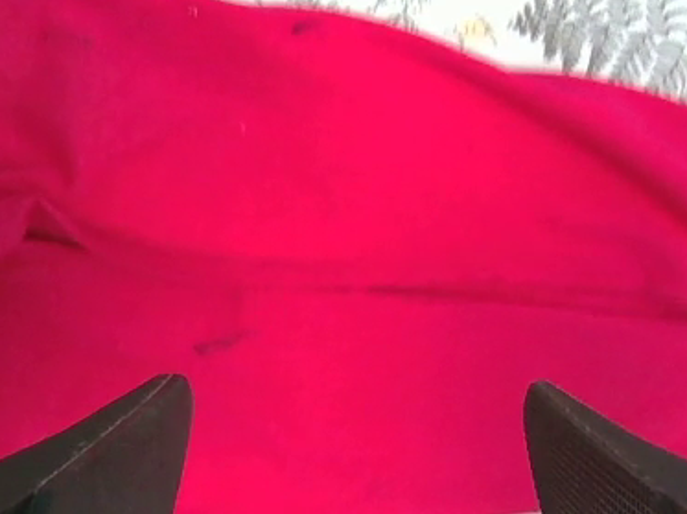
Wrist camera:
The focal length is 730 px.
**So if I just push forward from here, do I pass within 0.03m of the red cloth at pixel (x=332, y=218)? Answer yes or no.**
no

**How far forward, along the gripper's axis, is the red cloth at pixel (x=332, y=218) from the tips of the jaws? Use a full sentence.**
Along the gripper's pointing direction, the red cloth at pixel (x=332, y=218) lies ahead of the fingertips by 13.1cm.

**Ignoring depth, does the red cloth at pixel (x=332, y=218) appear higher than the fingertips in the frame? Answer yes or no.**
Yes.

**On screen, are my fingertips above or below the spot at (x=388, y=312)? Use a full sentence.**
The fingertips appear below the spot at (x=388, y=312) in the picture.

